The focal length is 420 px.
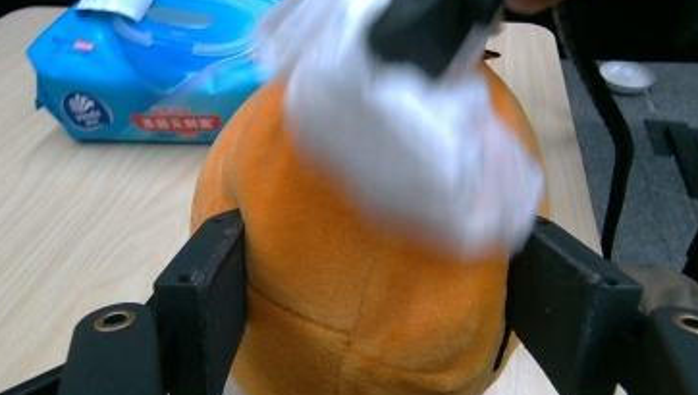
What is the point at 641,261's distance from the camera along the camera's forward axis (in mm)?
974

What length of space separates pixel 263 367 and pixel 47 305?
0.607 feet

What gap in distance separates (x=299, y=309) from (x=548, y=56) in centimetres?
35.0

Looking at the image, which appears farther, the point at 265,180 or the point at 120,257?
the point at 120,257

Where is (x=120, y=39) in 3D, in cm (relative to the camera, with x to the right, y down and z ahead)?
(-14.6, -10.1, 26.5)

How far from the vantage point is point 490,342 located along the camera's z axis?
0.081m

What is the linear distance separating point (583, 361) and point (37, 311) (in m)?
0.242

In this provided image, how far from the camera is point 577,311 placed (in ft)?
0.238

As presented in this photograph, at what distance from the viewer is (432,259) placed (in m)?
0.093

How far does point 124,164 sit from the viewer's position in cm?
28.3

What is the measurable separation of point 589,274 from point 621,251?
1111mm

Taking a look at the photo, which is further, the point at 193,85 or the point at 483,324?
the point at 193,85

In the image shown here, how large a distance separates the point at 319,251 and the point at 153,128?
0.783 feet

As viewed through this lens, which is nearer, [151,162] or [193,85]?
[193,85]

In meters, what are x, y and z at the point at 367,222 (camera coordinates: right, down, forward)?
(0.003, 0.005, 0.078)

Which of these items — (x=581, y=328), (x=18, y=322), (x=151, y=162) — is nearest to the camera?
(x=581, y=328)

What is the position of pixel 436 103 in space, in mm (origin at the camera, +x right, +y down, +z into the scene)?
(17, -18, 83)

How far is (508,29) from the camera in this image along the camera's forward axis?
15.23 inches

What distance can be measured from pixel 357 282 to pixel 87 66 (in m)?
0.265

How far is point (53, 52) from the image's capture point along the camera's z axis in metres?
0.263

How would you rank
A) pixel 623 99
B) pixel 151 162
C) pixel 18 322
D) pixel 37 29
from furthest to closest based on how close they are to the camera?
1. pixel 623 99
2. pixel 37 29
3. pixel 151 162
4. pixel 18 322

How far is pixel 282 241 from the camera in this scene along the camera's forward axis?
83 mm

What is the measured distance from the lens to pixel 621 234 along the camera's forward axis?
3.392ft
